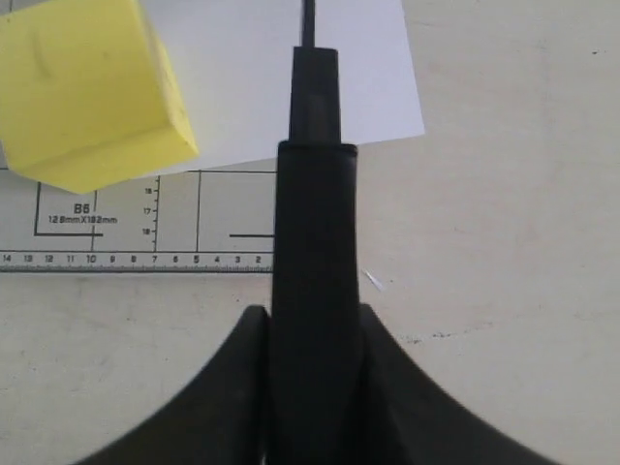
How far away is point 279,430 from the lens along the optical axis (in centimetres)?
7.9

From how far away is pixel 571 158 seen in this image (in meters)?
0.279

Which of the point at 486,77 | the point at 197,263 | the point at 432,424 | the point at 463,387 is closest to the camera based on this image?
the point at 432,424

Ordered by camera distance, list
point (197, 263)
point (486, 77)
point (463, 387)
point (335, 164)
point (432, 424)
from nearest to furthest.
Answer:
point (432, 424) → point (335, 164) → point (197, 263) → point (463, 387) → point (486, 77)

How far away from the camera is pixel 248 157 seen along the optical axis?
0.791 ft

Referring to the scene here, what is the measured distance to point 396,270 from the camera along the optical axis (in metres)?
0.271

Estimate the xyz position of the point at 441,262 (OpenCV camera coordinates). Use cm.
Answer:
(7.5, 2.9, 27.2)

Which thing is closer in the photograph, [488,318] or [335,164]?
[335,164]

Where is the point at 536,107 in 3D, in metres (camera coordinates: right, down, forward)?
(0.134, -0.061, 0.283)

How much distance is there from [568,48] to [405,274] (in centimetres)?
16.7

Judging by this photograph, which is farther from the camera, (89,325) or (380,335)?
(89,325)

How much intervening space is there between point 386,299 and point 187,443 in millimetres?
216

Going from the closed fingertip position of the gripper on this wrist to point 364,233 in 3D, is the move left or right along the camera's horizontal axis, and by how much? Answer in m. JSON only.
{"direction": "right", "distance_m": 0.033}

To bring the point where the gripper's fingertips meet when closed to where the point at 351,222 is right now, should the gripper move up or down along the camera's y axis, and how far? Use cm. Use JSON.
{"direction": "up", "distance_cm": 3.0}

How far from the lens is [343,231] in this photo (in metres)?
0.089

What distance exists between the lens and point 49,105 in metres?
0.183

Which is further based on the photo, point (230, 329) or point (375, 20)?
point (375, 20)

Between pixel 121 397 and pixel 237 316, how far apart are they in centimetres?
7.6

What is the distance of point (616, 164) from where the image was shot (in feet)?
0.913

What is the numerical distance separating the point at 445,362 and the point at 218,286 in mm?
133

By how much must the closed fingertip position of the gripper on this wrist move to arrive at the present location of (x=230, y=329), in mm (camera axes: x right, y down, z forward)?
(-44, 35, 148)

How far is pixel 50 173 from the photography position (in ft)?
0.629

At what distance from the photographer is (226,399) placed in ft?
0.249

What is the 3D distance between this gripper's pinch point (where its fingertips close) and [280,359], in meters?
0.038

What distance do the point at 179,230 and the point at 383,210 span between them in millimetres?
114

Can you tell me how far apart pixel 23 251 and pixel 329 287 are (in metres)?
0.209

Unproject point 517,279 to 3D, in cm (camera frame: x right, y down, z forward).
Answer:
(11.8, 3.8, 27.0)
